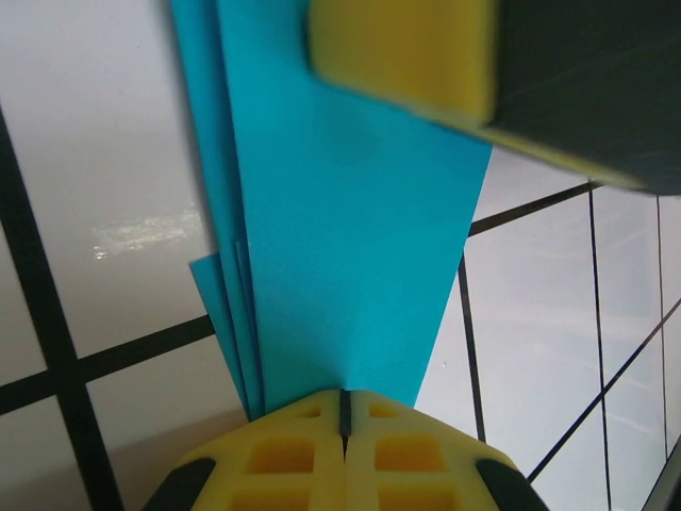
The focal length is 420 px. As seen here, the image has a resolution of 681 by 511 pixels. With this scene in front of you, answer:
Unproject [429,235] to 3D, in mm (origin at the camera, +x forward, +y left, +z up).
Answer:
(112, -24, 6)

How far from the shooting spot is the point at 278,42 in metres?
0.078

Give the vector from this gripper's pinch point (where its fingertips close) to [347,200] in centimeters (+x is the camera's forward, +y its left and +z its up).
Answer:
(0.0, -0.1, 4.7)

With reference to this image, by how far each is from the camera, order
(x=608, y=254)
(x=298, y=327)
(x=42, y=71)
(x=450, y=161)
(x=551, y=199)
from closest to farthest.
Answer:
(x=42, y=71), (x=298, y=327), (x=450, y=161), (x=551, y=199), (x=608, y=254)

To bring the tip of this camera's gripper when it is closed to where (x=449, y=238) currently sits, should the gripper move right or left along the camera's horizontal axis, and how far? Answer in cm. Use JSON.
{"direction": "right", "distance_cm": 3.0}

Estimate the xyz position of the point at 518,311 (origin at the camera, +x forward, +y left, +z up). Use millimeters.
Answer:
(147, -63, -19)

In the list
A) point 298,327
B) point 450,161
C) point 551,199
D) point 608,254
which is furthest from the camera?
point 608,254

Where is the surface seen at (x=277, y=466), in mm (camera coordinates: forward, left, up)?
(72, 11, -36)

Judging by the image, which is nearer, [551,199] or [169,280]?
[169,280]

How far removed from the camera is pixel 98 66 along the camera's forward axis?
2.51 inches

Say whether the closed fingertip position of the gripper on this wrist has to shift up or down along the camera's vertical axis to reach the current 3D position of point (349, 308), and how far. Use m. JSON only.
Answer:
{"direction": "up", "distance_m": 0.023}

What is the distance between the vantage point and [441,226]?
11.5 cm

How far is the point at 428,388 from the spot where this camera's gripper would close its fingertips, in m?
0.034

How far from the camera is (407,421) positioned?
0.247 ft

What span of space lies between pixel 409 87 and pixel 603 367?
19.8cm

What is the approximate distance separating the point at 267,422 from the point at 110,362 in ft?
0.093

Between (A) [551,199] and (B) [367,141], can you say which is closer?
(B) [367,141]

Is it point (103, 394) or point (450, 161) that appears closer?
point (103, 394)

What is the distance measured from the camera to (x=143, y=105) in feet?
0.223

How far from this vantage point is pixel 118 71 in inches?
2.59

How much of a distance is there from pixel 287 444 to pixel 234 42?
0.230 ft

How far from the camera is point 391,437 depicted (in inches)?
2.77

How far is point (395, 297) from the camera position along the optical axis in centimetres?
10.5

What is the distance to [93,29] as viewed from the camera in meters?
0.063

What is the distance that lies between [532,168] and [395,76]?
0.343 ft

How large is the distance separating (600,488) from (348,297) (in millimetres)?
198

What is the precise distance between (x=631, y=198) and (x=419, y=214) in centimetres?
17.1
